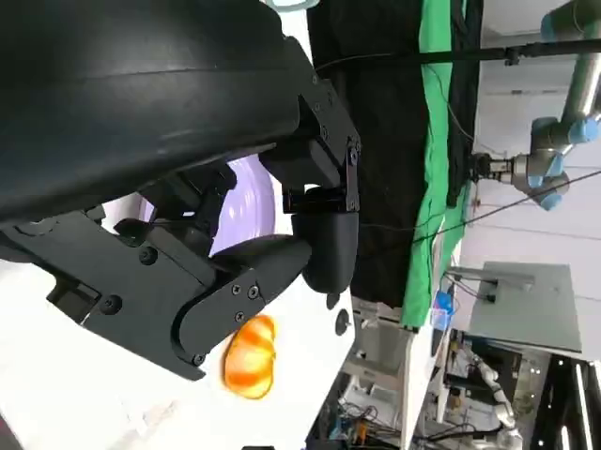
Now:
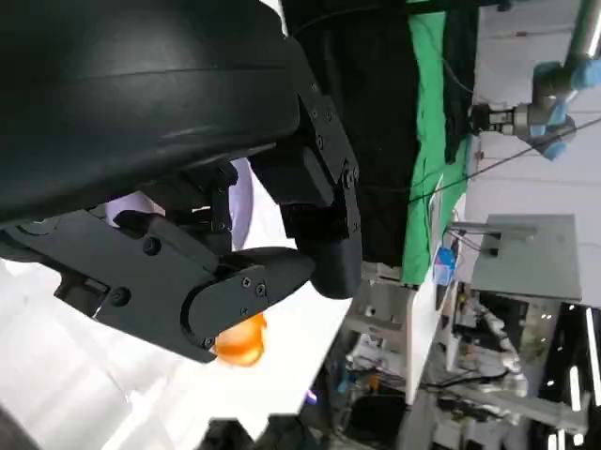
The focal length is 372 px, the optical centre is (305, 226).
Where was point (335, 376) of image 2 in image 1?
[326, 423]
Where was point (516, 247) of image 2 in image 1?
[513, 295]
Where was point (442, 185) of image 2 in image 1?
[444, 227]
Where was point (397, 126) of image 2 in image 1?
[405, 166]
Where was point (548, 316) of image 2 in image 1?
[537, 371]
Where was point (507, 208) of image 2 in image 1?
[502, 256]
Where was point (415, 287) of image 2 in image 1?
[415, 329]
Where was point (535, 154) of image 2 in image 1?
[532, 203]
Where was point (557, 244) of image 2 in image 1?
[554, 293]
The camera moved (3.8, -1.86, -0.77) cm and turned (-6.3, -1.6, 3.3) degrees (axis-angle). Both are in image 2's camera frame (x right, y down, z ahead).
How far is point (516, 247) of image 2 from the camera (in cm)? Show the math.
Same point in image 1: (513, 295)
Lens distortion: small
Without the rotation = (513, 295) rotated by (6.3, 1.6, -3.3) degrees = (527, 242)
Shift in x = 527 − 516 = 11 px
Pixels from centre = 527 − 305 = 222 px
Depth = (focal length × move right − pixels from centre × move ahead) / shift = (372 × 3.8 − 222 × (-0.77)) / 11 = (1413.6 − (-170.94)) / 11 = 1584.54 / 11 = 144.0 cm
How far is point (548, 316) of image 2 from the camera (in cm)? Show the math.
Same point in image 1: (537, 371)
Lens distortion: small
Without the rotation = (537, 371) rotated by (6.3, 1.6, -3.3) degrees = (550, 314)
Shift in x = 550 − 548 = 2 px, too small to triangulate
Depth by eye ≈ 486.8 cm
